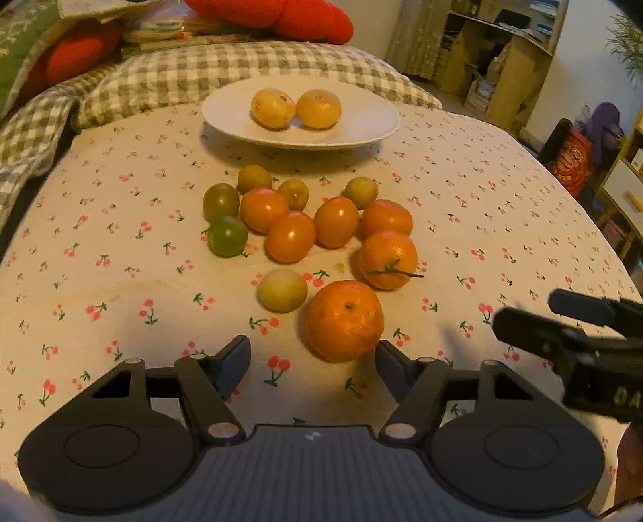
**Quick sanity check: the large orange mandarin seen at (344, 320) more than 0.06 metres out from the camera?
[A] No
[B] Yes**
B

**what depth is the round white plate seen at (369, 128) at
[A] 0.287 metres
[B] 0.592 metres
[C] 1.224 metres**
A

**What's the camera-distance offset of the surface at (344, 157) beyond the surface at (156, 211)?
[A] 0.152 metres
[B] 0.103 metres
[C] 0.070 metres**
C

